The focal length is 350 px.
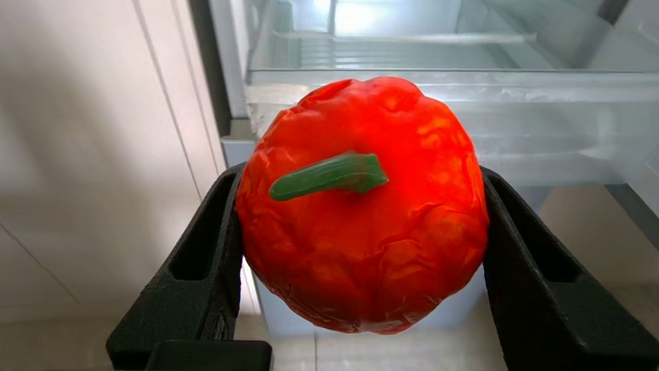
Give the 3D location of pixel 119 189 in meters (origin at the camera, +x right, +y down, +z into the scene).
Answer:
(-0.434, 0.008, 0.728)

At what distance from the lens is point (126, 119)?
0.61 m

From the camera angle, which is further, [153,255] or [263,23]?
[153,255]

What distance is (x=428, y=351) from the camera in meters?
1.09

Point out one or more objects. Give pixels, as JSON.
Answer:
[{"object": "red pepper-like fruit", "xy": [361, 251]}, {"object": "bent green stem", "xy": [330, 177]}]

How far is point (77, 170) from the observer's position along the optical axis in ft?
2.25

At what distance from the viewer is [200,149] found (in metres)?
0.67

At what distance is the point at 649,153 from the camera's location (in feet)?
1.09

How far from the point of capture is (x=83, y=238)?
2.739 feet

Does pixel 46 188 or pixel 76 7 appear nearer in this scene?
pixel 76 7

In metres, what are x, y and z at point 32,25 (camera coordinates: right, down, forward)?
(-0.419, -0.225, 0.496)

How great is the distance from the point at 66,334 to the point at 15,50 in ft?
3.12

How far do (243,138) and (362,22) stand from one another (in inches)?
11.52

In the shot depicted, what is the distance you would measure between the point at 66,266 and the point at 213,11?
0.81 metres

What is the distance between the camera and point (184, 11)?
497 mm

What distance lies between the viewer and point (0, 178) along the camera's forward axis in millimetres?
690

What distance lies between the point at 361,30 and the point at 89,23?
1.383ft

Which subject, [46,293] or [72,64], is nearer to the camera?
[72,64]
